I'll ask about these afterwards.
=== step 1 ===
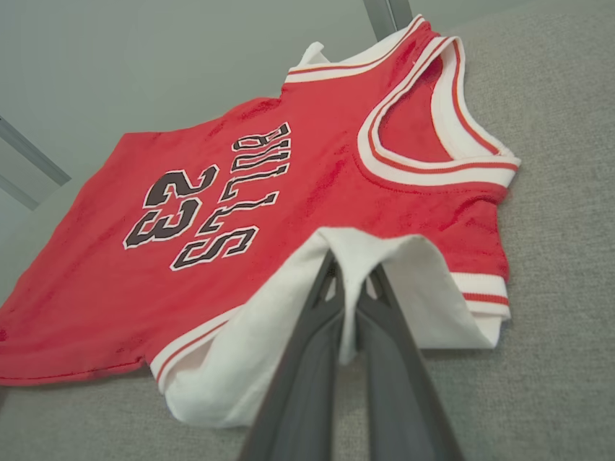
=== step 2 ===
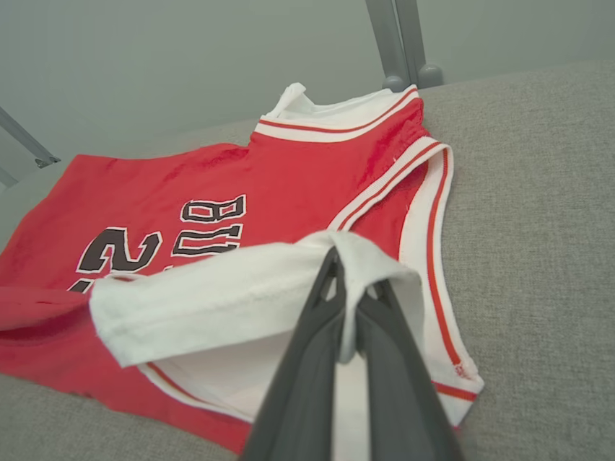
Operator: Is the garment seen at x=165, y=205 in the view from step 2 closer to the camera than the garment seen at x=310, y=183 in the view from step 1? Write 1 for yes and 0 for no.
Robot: 0
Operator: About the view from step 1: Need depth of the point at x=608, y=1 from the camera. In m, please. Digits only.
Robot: 0.234
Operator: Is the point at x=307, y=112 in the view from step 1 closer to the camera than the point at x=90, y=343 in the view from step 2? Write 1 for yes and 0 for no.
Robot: 0
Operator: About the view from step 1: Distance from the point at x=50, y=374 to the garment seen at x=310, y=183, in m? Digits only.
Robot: 0.203
